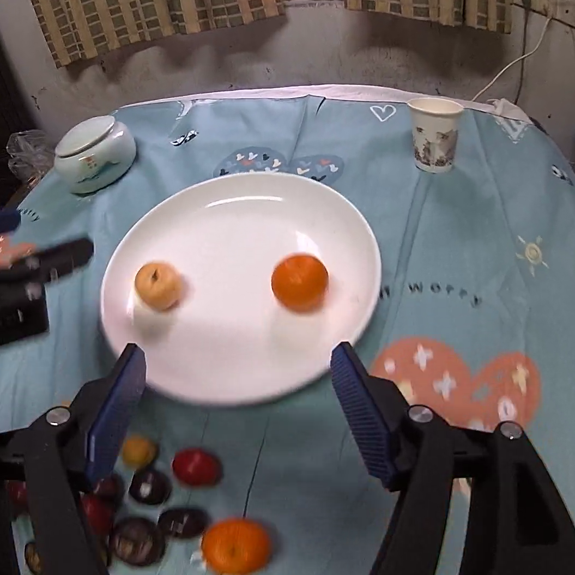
Question: Tell me: is the orange @ (237, 547) closer to or farther from the camera than the pale yellow fruit @ (158, 282)?
Answer: closer

Question: Is the pale yellow fruit @ (158, 282) down or up from the orange @ (237, 547), going by the image?
Answer: up

Question: If the orange @ (237, 547) were slid to the white oval plate @ (228, 345), which way would it move in the image, down or up?
Answer: up

Question: Is the pale yellow fruit @ (158, 282) narrow enough for the fingers, given they open to 2.4 centimeters?
Answer: no

Question: Would carrying the orange @ (237, 547) to the white oval plate @ (228, 345) move it farther from the camera or closer to the camera?
Answer: farther

